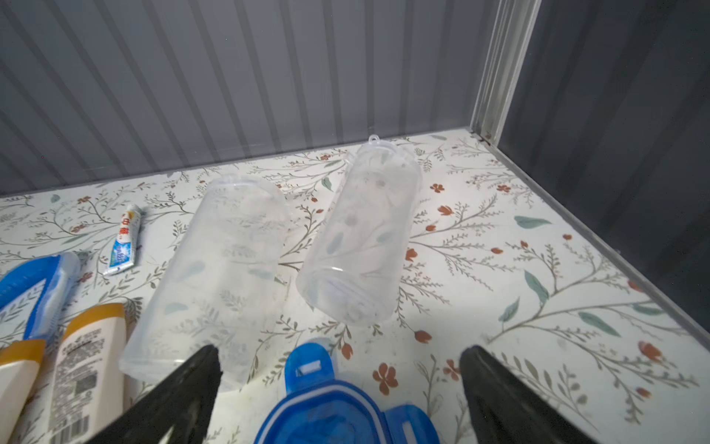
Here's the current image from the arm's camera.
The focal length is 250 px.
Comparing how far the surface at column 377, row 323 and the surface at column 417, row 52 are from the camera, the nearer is the surface at column 377, row 323.
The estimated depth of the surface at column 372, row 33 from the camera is 354 millimetres.
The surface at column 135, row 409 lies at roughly 68 millimetres from the camera.
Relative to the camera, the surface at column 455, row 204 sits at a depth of 290 millimetres.
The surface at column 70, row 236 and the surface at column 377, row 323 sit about 383 millimetres from each other.
